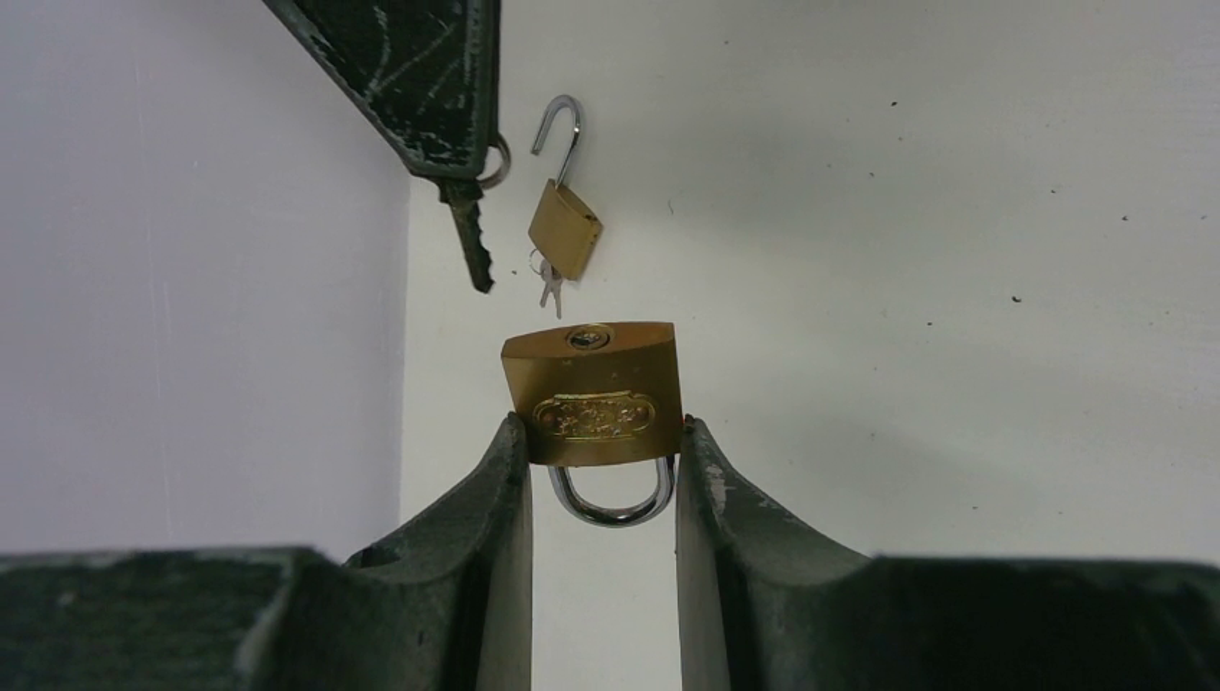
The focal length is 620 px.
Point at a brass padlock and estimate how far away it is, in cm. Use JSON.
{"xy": [590, 373], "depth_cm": 13.0}
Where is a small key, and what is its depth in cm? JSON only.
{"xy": [553, 281], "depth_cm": 51.3}
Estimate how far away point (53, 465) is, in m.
0.562
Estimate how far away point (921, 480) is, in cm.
31.1
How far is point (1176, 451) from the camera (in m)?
0.239
